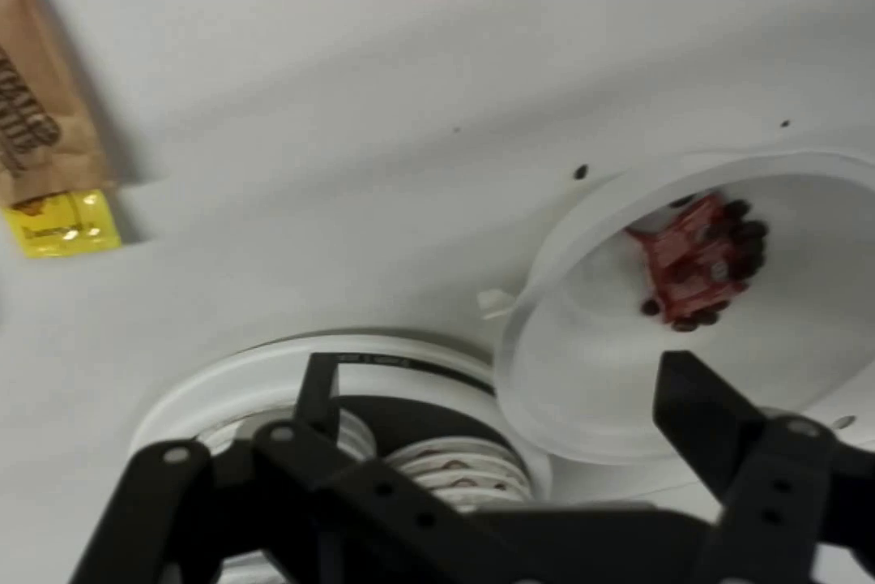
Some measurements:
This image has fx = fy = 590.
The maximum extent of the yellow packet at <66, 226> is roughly 1.5 inches.
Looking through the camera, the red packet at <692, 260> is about 9.6 inches away.
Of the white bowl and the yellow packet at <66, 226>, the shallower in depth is the yellow packet.
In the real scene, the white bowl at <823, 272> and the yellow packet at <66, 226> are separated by 11.8 inches, point to point.
